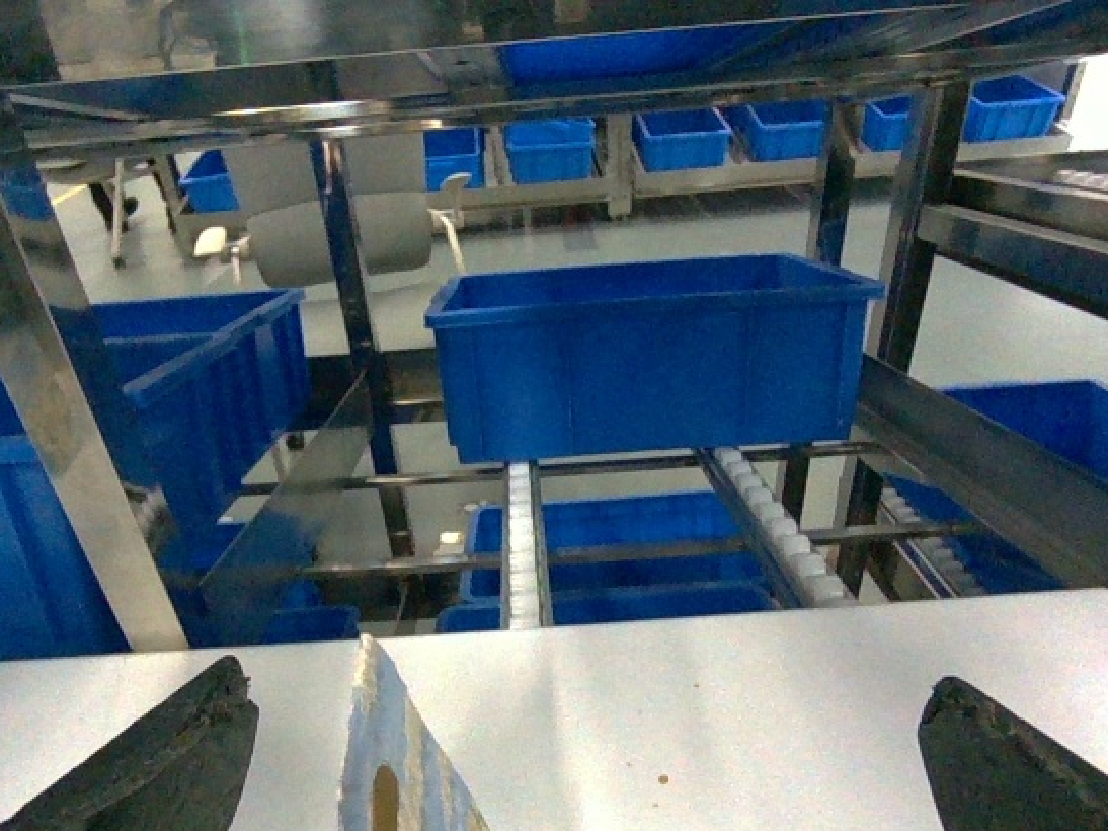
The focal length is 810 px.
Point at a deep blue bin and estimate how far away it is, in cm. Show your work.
Location: (568, 369)
Edge pixels: (440, 370), (862, 342)
Size in pixels = √((862 − 440)² + (370 − 342)²) = 423 px
True size ≈ 44.1 cm
Depth = focal length × true size / size in pixels = 810 × 44.1 / 423 = 84.4 cm
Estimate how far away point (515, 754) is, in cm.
41.2
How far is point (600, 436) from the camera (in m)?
0.884
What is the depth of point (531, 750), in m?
0.413
